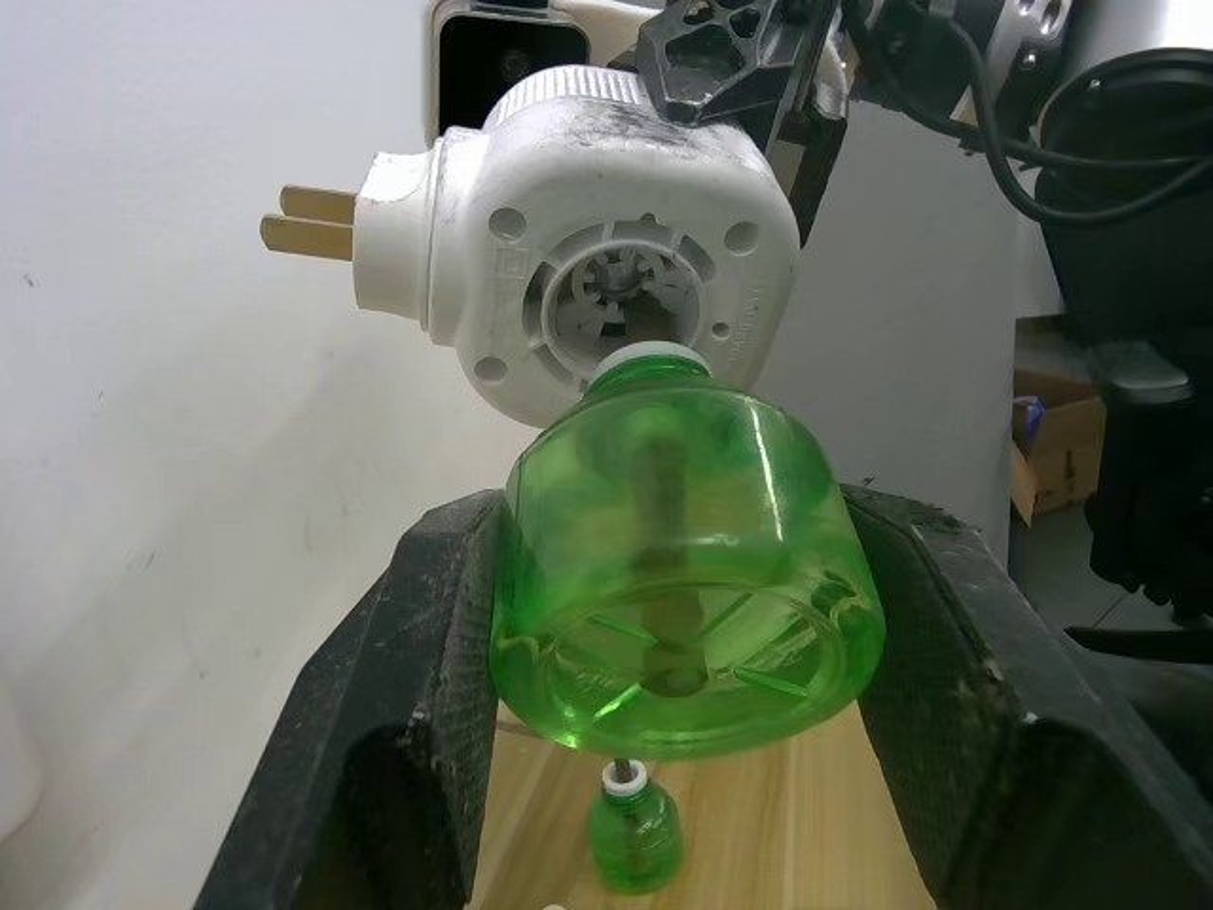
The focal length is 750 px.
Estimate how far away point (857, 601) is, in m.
0.072
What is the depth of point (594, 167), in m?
0.103
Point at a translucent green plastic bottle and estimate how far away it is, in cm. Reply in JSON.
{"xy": [688, 611], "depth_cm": 7.5}
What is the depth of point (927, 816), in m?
0.070
